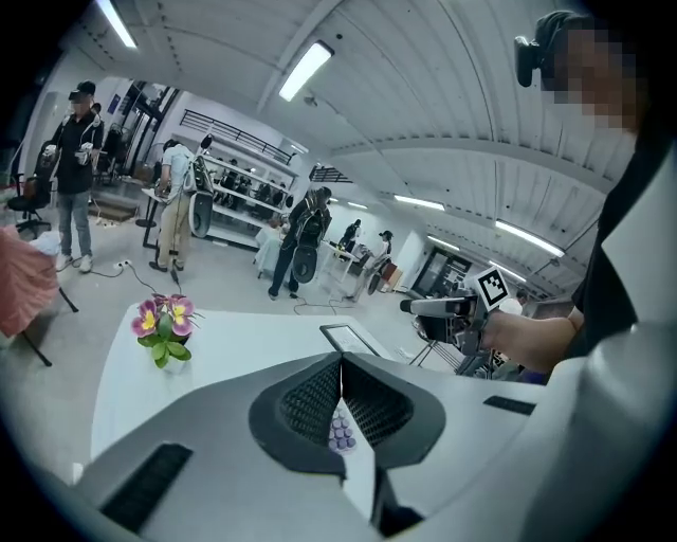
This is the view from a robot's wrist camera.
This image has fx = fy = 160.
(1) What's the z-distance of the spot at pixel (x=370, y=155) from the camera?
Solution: 9.0 feet
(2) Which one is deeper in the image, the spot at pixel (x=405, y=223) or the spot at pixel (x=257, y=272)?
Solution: the spot at pixel (x=405, y=223)
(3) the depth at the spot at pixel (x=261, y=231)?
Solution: 8.1 feet
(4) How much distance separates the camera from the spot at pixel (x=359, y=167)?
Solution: 11.9 feet
